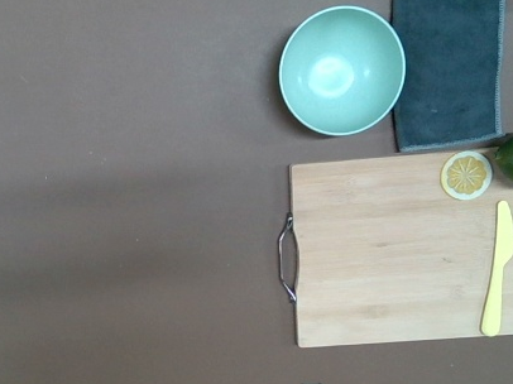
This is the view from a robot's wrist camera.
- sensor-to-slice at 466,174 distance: 57.1 cm
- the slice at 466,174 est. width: 5.9 cm
